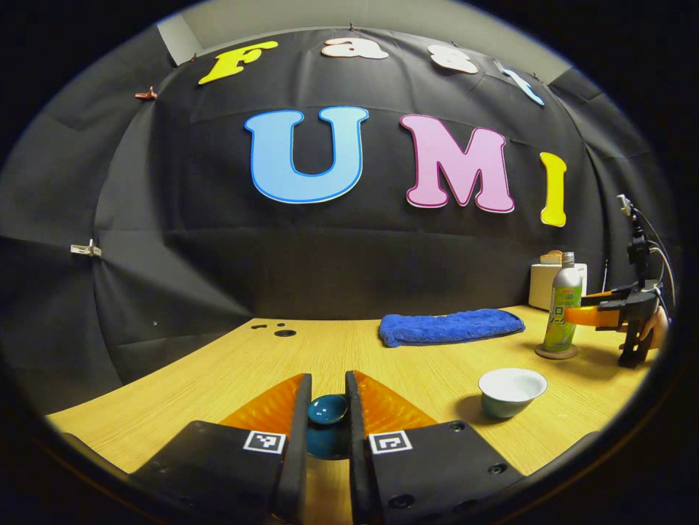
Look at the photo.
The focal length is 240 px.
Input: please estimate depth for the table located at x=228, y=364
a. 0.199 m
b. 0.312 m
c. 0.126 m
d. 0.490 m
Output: b. 0.312 m
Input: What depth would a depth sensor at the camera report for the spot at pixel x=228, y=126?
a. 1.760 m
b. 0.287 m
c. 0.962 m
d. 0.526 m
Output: d. 0.526 m
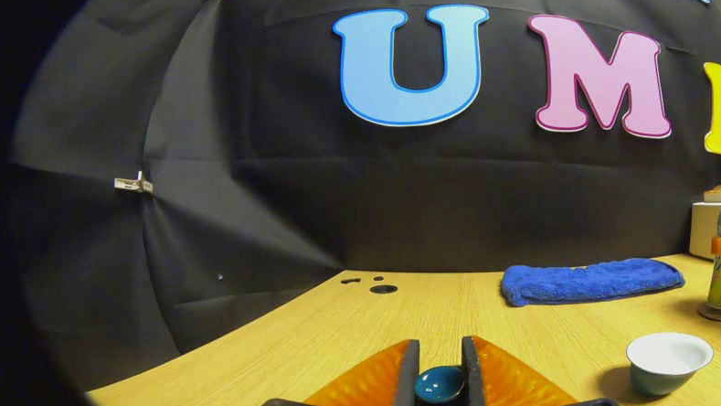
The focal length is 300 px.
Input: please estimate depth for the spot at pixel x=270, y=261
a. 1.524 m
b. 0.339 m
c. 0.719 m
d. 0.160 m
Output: c. 0.719 m
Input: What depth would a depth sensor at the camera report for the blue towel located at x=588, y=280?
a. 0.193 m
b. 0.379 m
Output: b. 0.379 m
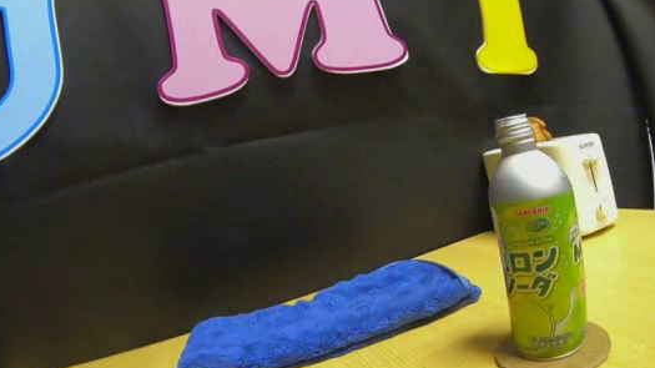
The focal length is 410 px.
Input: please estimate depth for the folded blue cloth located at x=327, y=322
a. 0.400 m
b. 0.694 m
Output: a. 0.400 m
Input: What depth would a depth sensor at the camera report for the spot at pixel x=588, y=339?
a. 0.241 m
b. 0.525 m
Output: a. 0.241 m
